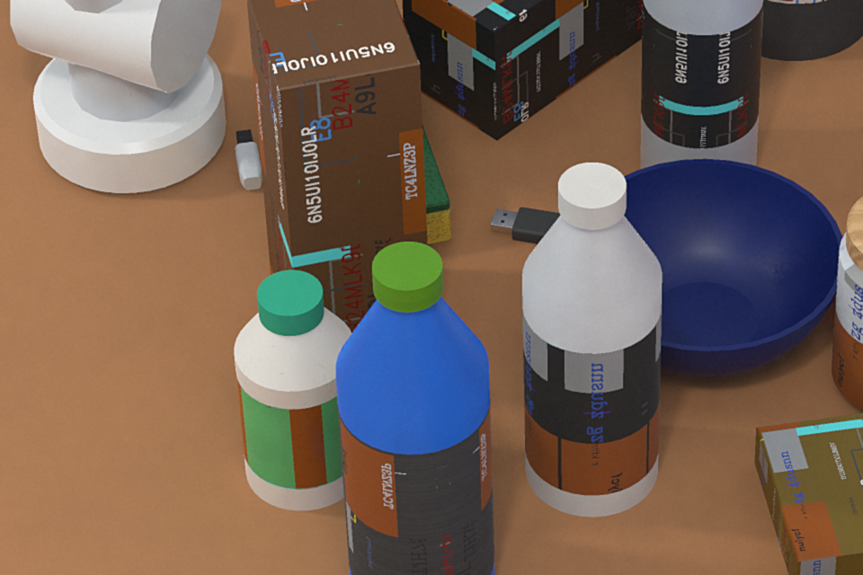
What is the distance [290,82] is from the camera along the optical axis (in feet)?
5.237

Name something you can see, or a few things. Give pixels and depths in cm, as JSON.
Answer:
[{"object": "bowl", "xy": [733, 261], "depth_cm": 177.0}]

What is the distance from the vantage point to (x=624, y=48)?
1899 millimetres

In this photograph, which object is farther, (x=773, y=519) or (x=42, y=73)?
(x=42, y=73)

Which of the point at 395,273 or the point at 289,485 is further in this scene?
the point at 289,485

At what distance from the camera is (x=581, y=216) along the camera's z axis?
1.550 m

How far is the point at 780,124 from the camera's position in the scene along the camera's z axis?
1855mm

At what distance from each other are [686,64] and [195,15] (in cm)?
25.2

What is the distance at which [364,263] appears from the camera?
5.514ft

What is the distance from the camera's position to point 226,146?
1.856 metres

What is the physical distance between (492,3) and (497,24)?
18 millimetres

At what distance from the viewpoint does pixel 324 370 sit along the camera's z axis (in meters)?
1.615

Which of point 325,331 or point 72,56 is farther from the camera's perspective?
point 72,56

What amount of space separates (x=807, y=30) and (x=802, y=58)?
1.9 cm

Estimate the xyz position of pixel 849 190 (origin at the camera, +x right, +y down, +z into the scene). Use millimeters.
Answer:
(216, -50, 1818)

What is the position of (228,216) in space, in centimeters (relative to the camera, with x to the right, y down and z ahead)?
(-10.4, -3.7, 181.8)

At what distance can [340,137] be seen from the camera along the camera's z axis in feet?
5.321

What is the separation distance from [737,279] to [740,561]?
18.3 cm
